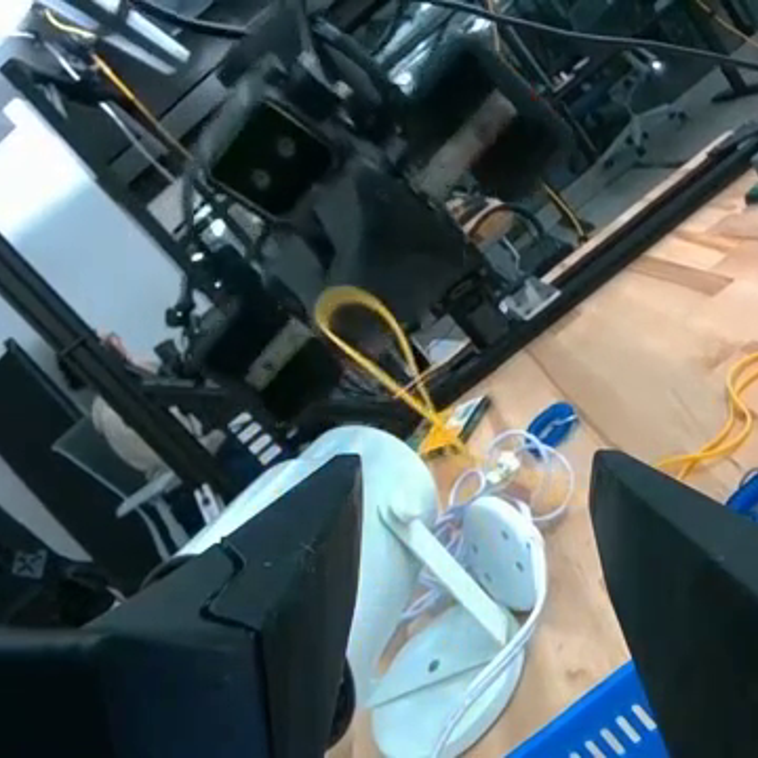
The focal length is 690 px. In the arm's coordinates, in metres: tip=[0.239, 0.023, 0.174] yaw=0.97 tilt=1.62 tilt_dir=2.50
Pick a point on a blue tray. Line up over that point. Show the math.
Blue tray: at (605, 727)
Spot straight below the gripper: below the picture
Offset right in the picture ≈ -0.053 m
Offset up in the picture ≈ 0.101 m
Picture right, in the arm's axes = (cos(yaw), sin(yaw)) = (cos(0.97), sin(0.97)) = (0.565, 0.825)
Picture up, in the arm's axes = (-sin(yaw), cos(yaw)) = (-0.825, 0.565)
Move = offset right × picture right + offset up × picture up = -0.053 × (0.565, 0.825) + 0.101 × (-0.825, 0.565) = (-0.113, 0.013) m
Target = tip + move = (0.239, 0.023) + (-0.113, 0.013) = (0.126, 0.036) m
Length of the move = √((-0.113)² + 0.013²) = 0.114 m
Already lined up (within 0.02 m)? 0.114 ≥ 0.02, so no
